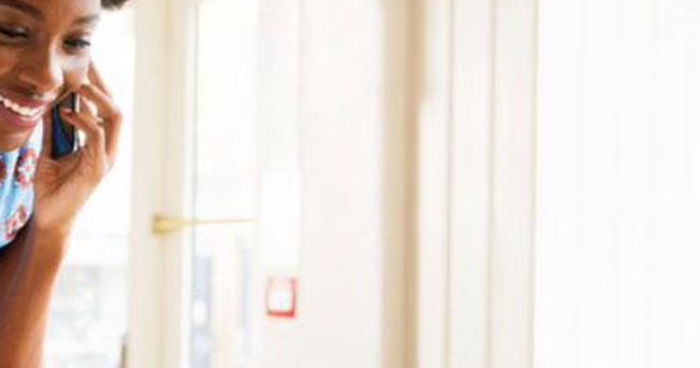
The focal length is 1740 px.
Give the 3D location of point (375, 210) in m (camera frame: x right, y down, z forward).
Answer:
(0.05, 0.06, 3.77)

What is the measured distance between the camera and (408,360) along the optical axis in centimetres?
379

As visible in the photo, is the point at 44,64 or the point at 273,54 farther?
the point at 273,54

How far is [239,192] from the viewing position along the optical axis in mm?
4589

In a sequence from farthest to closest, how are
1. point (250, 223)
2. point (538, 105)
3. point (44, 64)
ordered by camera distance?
1. point (250, 223)
2. point (538, 105)
3. point (44, 64)

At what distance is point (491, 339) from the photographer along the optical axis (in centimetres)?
362

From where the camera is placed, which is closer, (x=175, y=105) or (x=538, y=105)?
(x=538, y=105)

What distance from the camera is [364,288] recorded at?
12.4 feet

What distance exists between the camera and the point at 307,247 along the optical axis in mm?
3935

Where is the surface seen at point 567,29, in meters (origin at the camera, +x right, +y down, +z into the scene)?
(0.45, -0.32, 3.65)

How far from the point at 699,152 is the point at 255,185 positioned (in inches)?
40.2

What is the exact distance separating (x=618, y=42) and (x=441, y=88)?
1.28ft

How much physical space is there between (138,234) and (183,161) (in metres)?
0.25

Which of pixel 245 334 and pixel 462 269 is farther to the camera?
pixel 245 334

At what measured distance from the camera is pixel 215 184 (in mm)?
4655

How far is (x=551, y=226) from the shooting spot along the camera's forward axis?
141 inches

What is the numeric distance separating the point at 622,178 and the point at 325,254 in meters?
0.67

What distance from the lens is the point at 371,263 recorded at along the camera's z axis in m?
3.77

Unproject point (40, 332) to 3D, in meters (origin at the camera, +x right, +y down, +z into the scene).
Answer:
(-0.27, 0.13, 1.48)

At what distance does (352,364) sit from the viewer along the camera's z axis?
3.81m

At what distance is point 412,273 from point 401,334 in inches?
5.3

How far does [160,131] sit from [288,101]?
89 cm

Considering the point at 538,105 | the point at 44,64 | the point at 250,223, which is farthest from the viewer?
the point at 250,223
